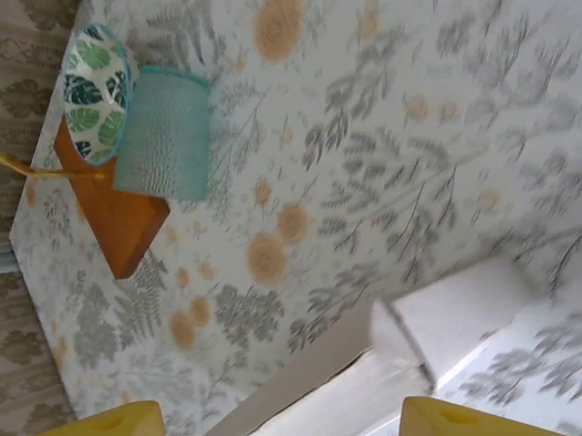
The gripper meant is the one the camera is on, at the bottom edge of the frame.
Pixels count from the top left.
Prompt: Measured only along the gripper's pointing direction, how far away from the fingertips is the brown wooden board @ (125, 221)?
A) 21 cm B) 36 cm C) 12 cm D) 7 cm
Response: B

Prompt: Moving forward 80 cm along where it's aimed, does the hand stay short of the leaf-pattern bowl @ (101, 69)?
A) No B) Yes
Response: A

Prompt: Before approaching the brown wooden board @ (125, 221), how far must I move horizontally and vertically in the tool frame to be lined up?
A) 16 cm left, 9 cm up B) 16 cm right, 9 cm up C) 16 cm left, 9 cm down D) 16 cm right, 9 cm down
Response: C

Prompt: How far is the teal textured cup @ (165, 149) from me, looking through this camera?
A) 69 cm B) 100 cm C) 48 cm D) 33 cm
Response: D

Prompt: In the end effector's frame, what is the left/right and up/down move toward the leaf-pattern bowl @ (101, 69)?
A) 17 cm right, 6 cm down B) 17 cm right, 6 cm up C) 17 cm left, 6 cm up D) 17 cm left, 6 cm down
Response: C

